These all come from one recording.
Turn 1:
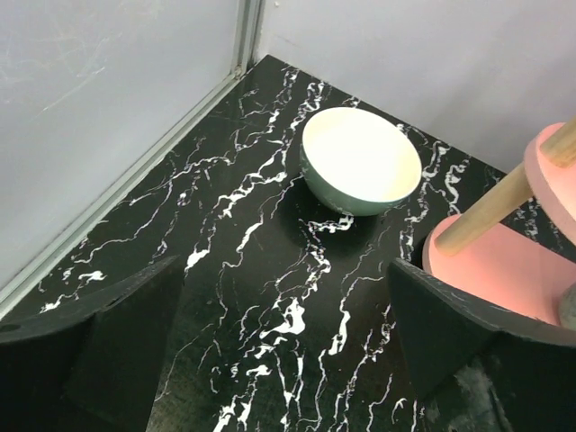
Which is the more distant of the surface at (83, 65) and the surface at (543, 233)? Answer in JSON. {"result": "surface at (543, 233)"}
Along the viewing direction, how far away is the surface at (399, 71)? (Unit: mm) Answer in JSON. {"result_mm": 554}
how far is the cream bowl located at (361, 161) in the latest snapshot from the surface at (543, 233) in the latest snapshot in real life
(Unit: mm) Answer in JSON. {"result_mm": 315}
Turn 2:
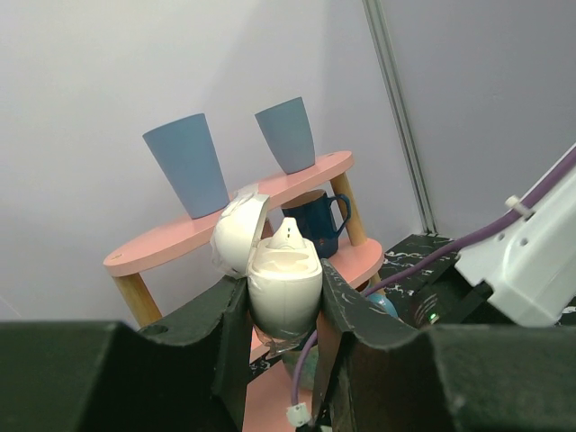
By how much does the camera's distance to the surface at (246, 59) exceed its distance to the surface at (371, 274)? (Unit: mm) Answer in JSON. {"result_mm": 210}
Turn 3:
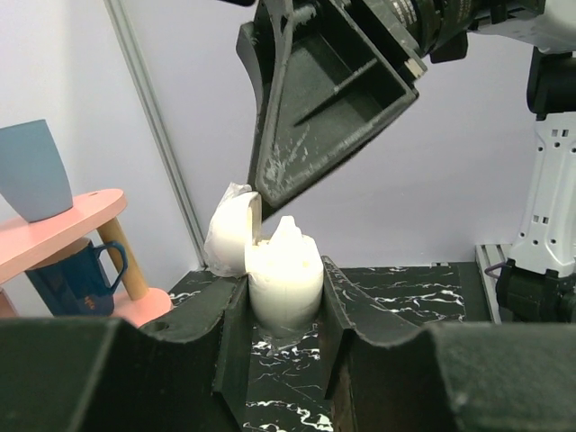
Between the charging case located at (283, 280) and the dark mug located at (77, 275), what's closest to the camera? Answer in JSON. {"result": "charging case"}
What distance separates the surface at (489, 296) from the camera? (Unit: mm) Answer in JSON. {"result_mm": 636}
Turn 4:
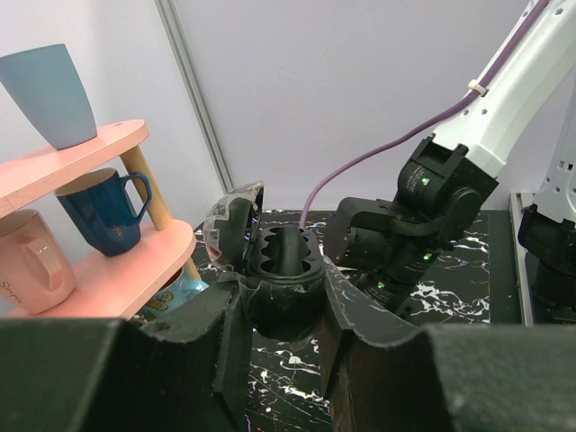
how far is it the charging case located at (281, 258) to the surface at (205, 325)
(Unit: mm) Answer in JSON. {"result_mm": 41}
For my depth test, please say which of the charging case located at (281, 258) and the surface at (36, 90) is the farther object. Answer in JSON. {"result": "surface at (36, 90)"}
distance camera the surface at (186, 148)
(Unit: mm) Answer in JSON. {"result_mm": 928}
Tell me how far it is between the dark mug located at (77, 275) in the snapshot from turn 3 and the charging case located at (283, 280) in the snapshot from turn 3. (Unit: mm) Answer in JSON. {"result_mm": 436}
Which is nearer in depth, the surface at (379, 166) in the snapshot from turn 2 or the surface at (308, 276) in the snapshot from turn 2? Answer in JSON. {"result": "surface at (308, 276) in the snapshot from turn 2"}
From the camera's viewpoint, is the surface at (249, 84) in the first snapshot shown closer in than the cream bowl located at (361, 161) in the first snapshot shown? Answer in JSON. {"result": false}
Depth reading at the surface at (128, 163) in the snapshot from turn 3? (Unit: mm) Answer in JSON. {"result_mm": 837}
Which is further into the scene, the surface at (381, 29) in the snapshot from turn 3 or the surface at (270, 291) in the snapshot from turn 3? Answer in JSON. {"result": "surface at (381, 29) in the snapshot from turn 3"}
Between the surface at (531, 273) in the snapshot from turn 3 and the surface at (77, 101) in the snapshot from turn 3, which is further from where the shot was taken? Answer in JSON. {"result": "surface at (77, 101) in the snapshot from turn 3"}
